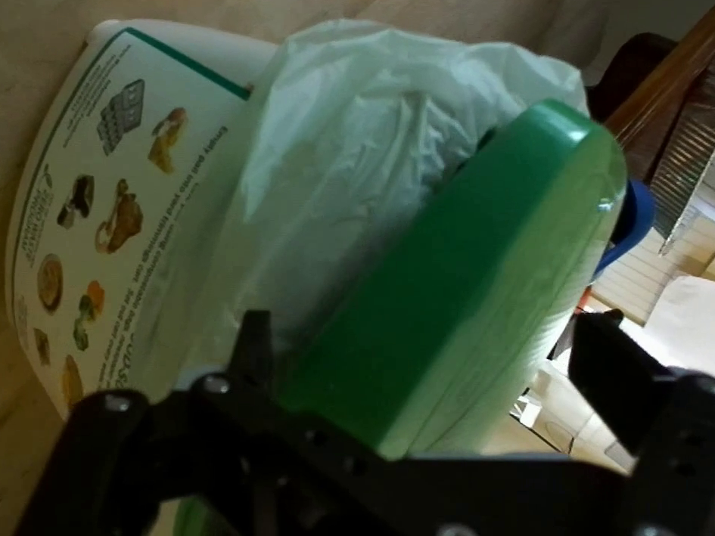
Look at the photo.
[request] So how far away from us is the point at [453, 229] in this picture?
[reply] 149 mm
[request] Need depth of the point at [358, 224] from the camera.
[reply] 156 mm
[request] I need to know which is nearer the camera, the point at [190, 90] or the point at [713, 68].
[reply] the point at [190, 90]
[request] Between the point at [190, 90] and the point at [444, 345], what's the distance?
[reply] 146 mm
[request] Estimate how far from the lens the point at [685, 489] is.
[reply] 82 mm
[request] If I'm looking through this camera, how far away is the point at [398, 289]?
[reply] 147 mm
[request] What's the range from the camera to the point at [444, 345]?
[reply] 144 mm
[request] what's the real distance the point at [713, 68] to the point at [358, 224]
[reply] 696 mm
